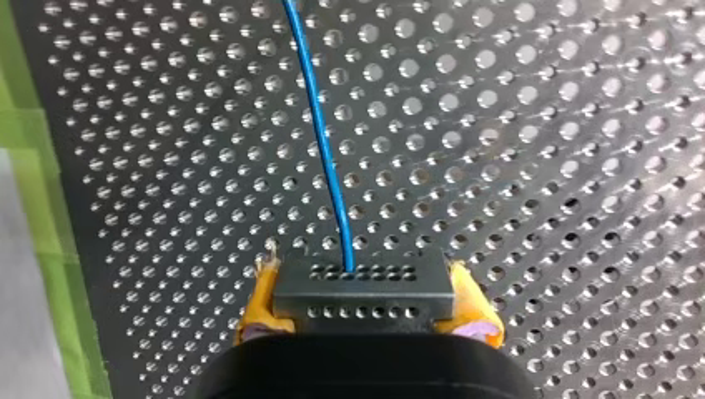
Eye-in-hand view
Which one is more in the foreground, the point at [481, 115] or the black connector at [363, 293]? It's the black connector at [363, 293].
